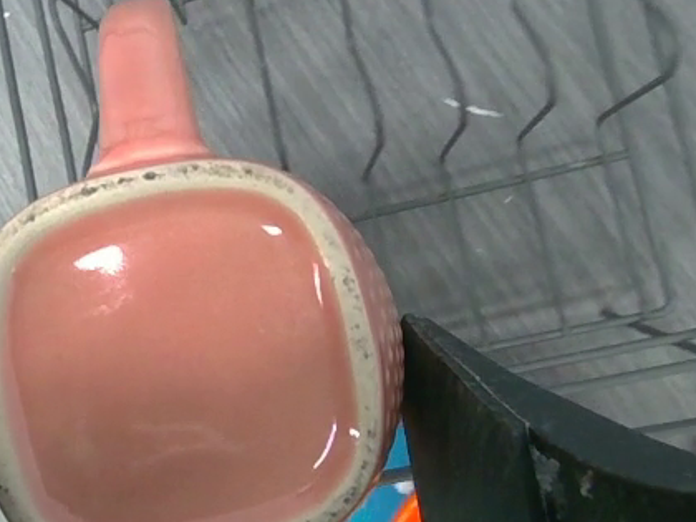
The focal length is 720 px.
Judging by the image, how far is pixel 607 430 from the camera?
0.310ft

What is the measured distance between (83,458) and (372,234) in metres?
0.241

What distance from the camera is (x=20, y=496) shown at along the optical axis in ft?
0.267

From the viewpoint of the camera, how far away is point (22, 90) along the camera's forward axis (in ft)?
1.046

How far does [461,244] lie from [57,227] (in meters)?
0.248

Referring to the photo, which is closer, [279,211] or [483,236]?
[279,211]

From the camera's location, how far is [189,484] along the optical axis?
0.276ft

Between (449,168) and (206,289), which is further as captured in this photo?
(449,168)

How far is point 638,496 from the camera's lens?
0.220 feet

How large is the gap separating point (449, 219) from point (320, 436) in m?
0.240

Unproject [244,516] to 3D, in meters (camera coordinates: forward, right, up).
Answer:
(0.084, -0.012, -0.030)

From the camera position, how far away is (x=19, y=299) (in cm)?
8.3

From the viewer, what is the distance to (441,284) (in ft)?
1.042

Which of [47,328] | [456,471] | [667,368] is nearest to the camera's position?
[47,328]

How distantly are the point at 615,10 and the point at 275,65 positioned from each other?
145 millimetres

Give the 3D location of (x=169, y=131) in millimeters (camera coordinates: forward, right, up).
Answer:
(99, -25, 18)

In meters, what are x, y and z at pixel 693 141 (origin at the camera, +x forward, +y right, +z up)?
(0.322, 0.140, 0.050)

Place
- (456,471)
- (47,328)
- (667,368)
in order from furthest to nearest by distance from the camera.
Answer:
(667,368)
(456,471)
(47,328)

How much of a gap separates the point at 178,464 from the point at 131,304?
0.020 metres

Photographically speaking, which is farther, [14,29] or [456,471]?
[14,29]

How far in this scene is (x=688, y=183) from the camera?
0.321 m

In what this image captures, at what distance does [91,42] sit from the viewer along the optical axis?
319 millimetres
